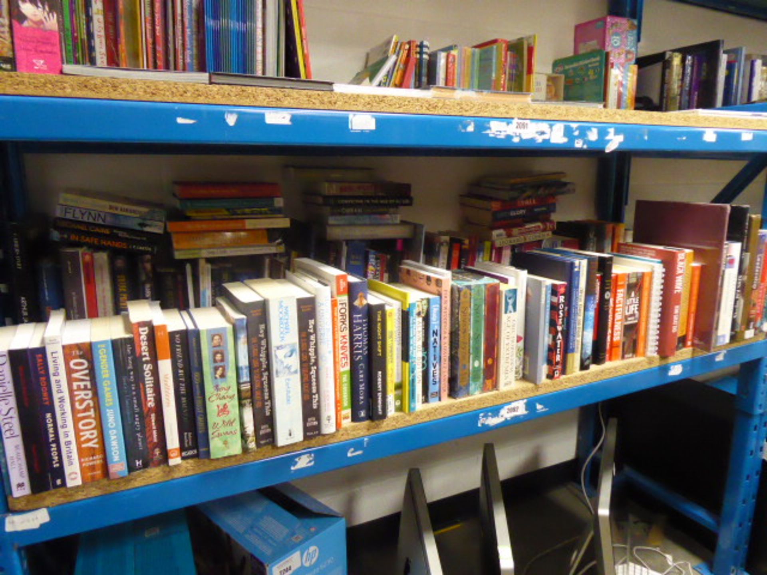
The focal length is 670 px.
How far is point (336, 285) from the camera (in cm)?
96.9
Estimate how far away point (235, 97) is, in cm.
84.5
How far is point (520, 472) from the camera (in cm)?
191.2
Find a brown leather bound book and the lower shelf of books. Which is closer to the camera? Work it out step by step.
Brown leather bound book: pixel (696, 238), depth ≈ 130.0 cm
Lower shelf of books: pixel (357, 441), depth ≈ 101.9 cm
Compare the depths: 101.9 < 130.0
Closer: lower shelf of books
